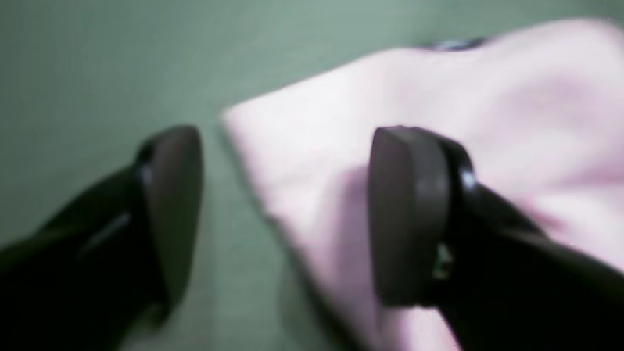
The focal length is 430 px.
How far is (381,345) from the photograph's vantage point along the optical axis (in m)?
0.113

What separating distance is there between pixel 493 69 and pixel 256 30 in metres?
0.076

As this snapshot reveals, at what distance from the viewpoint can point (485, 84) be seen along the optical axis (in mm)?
136

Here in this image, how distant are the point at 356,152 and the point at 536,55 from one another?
0.229 feet

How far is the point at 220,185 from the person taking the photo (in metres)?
0.114

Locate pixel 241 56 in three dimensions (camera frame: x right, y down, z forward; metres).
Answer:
(-0.021, -0.034, 0.122)

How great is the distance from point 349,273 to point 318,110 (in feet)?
0.154

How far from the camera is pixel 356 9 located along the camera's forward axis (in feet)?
0.442

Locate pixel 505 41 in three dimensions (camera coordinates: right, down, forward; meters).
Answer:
(0.063, -0.044, 0.143)

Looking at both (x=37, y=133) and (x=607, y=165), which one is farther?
(x=607, y=165)

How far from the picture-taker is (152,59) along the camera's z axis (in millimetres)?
116

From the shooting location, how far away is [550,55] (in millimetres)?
141

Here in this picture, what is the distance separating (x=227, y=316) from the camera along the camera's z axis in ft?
0.351

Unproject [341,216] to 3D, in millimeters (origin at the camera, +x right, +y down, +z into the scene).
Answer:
(8, 11, 118)

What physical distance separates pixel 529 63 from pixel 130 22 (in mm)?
123

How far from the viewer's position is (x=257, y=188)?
0.115 meters

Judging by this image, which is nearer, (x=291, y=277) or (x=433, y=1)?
(x=291, y=277)

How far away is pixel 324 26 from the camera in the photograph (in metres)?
0.131

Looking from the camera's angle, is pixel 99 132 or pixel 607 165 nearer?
pixel 99 132

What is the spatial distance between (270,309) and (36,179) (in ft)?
0.222

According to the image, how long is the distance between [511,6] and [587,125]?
0.047m
